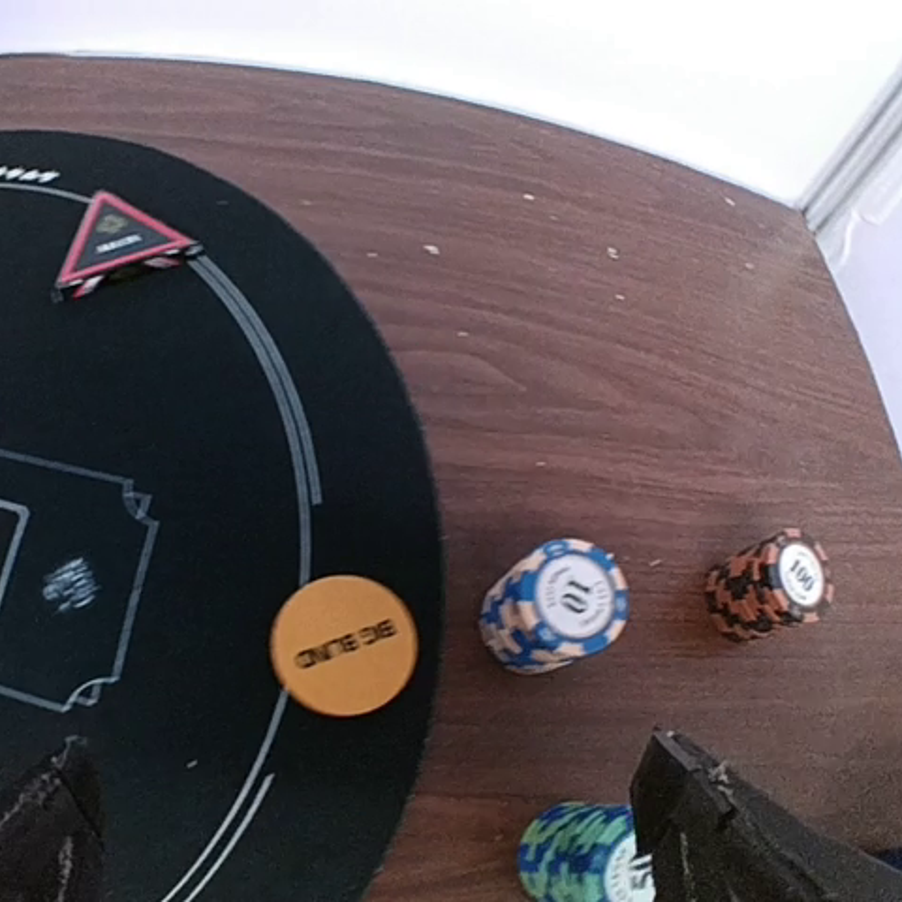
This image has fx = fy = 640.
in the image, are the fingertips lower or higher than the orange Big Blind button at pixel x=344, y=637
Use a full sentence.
In the image, the fingertips appear lower than the orange Big Blind button at pixel x=344, y=637.

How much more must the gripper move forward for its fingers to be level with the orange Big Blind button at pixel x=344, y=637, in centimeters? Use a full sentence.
Measured along the approach axis, the fingertips are short of the orange Big Blind button at pixel x=344, y=637 by 10.3 cm.

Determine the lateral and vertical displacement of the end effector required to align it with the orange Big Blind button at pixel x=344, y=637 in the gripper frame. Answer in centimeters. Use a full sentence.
Aligning the claw with the orange Big Blind button at pixel x=344, y=637 in the tool frame takes 0.9 cm left and 5.6 cm down.

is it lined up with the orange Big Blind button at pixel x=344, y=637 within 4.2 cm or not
no

